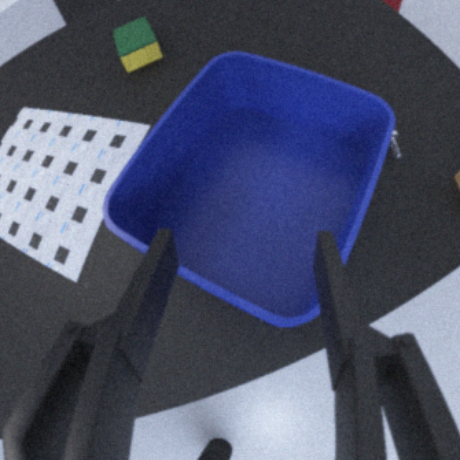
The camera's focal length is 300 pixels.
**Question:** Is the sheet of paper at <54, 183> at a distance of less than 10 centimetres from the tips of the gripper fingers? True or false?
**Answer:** False

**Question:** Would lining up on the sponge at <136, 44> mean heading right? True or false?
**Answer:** False

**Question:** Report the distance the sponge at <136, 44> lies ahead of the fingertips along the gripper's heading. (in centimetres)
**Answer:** 33.6 centimetres

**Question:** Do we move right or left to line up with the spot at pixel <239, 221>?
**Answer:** Left

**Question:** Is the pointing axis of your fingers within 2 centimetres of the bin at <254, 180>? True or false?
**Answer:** False

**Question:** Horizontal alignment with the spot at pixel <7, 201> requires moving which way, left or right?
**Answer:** Left

